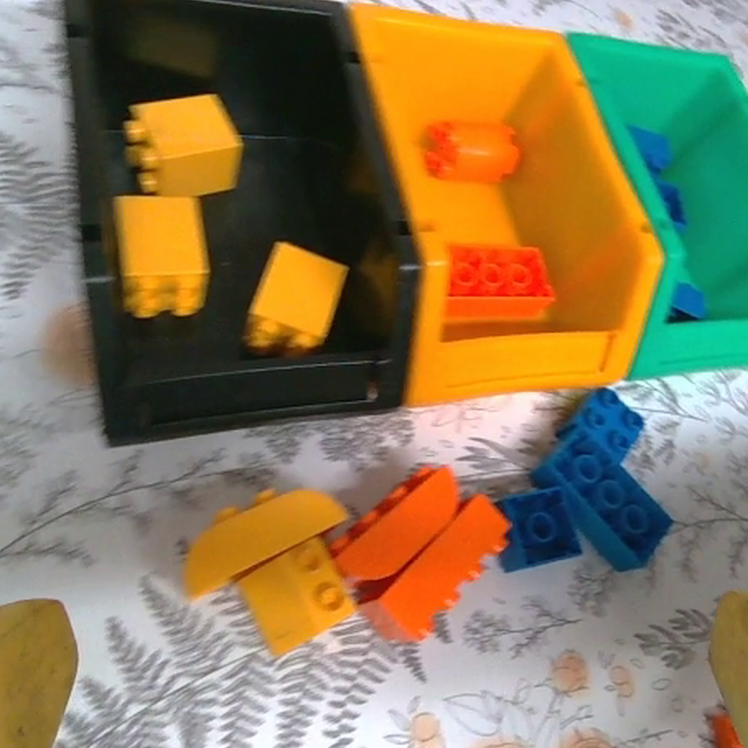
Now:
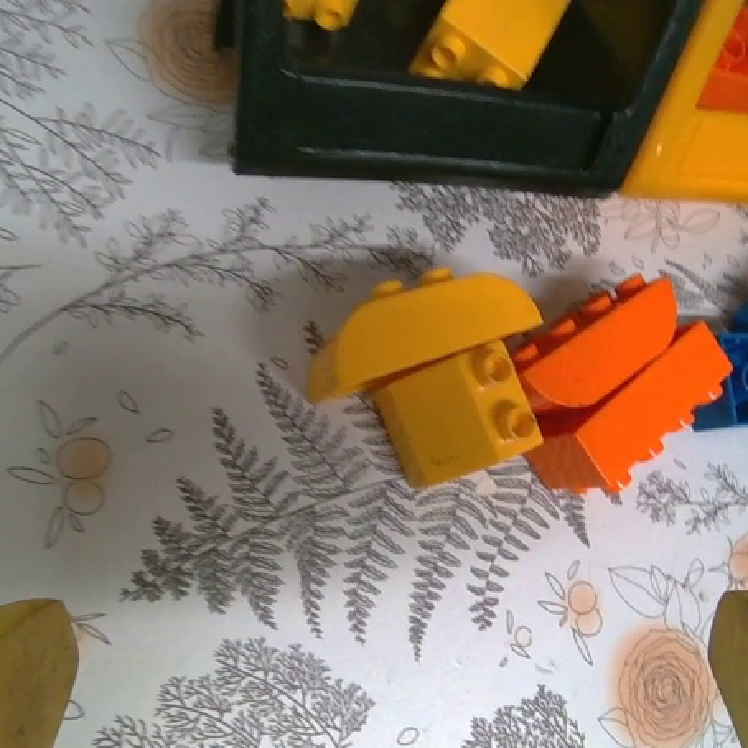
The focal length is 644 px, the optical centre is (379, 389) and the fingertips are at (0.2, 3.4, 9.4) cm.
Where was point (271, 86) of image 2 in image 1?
[122, 392]
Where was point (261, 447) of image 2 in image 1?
[146, 643]
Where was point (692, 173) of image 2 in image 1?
[456, 384]
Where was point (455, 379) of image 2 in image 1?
[282, 573]
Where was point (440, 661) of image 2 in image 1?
out of view
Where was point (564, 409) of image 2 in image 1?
[370, 581]
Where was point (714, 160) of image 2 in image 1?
[470, 372]
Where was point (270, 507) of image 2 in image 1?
[155, 690]
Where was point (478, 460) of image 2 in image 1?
[307, 631]
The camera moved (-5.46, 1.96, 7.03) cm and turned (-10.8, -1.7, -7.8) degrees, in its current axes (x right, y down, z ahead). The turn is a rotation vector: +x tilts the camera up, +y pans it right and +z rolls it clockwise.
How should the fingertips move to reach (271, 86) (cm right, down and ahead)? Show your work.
Match in image 1: (122, 392)
Lens distortion: small
Corrected for the turn = (122, 392) rotated by (10.8, 1.7, 7.8) degrees = (149, 236)
Disparity in y = 236 − 86 = 150 px
Pixels from centre = 236 − 389 = -153 px
Depth = (focal length × move down − pixels from centre × move ahead) ÷ disparity = (644 × 1.96 − (-153) × 7.03) ÷ 150 = (1262.24 − (-1075.59)) ÷ 150 = 2337.83 ÷ 150 = 15.6 cm
Right of the camera = (x − centre x) × depth ÷ focal length = (271 − 379) × 15.6 ÷ 644 = -2.6 cm
Down from the camera = (y − centre y) × depth ÷ focal length = (86 − 389) × 15.6 ÷ 644 = -7.3 cm
Offset = (right, down, depth) − fingertips = (-2.6, -7.3, 15.6) − (0.2, 3.4, 9.4) = (-2.8, -10.7, 6.2) cm
Between the fingers? no
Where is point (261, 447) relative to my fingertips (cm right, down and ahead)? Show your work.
Match in image 1: (146, 643)
Lens distortion: small
Corrected for the turn = (146, 643) rotated by (10.8, 1.7, 7.8) degrees = (156, 479)
Disparity in x = 156 − 261 = -105 px
Pixels from centre = 156 − 379 = -223 px
Depth = (focal length × move right − pixels from centre × move ahead) ÷ disparity = (644 × (-5.46) − (-223) × 7.03) ÷ (-105) = (-3516.24 − (-1567.69)) ÷ (-105) = -1948.55 ÷ (-105) = 18.6 cm
Right of the camera = (x − centre x) × depth ÷ focal length = (261 − 379) × 18.6 ÷ 644 = -3.4 cm
Down from the camera = (y − centre y) × depth ÷ focal length = (447 − 389) × 18.6 ÷ 644 = 1.7 cm
Offset = (right, down, depth) − fingertips = (-3.4, 1.7, 18.6) − (0.2, 3.4, 9.4) = (-3.6, -1.7, 9.2) cm
Between the fingers? no
